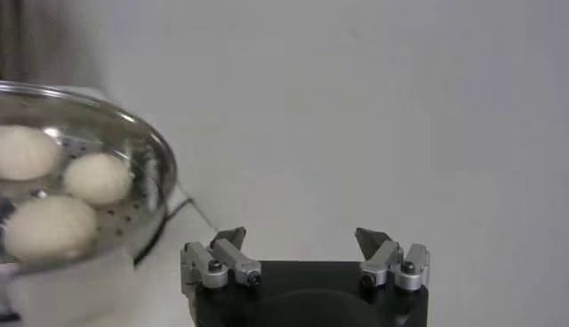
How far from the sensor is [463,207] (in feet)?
1.060

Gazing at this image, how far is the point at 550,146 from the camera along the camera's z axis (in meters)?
0.270

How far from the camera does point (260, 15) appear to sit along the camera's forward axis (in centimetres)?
45.2

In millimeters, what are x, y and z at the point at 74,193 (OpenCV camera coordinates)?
(-257, 34, 347)

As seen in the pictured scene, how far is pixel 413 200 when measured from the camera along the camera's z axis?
355 mm

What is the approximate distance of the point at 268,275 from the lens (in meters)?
0.153

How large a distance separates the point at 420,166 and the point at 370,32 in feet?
0.568

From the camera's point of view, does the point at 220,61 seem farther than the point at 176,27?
No

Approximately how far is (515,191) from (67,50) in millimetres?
1217

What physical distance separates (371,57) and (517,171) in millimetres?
201

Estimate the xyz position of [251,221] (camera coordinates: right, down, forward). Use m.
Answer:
(-0.068, 0.106, 0.543)

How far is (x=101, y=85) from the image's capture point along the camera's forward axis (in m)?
0.830

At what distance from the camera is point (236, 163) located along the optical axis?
539 mm

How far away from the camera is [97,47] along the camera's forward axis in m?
0.813

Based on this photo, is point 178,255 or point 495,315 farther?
point 178,255

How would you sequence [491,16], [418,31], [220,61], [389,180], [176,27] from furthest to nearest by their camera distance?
[176,27] → [220,61] → [389,180] → [418,31] → [491,16]

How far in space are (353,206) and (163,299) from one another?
0.333 metres

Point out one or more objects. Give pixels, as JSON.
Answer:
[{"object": "baozi", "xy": [48, 227]}]
